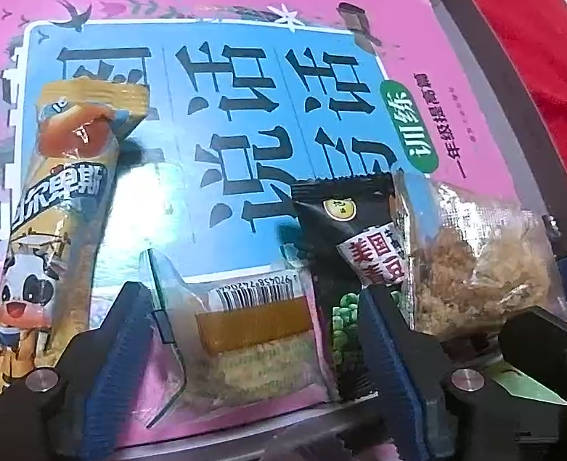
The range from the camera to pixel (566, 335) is 4.2 inches.
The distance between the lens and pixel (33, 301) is 3.8 inches.
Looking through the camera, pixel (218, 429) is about 5.0 inches away.
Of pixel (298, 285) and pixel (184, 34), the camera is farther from pixel (184, 34).
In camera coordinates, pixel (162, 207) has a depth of 5.8 inches.
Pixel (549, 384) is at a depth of 4.3 inches.
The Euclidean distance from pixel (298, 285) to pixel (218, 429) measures 2.1 inches.
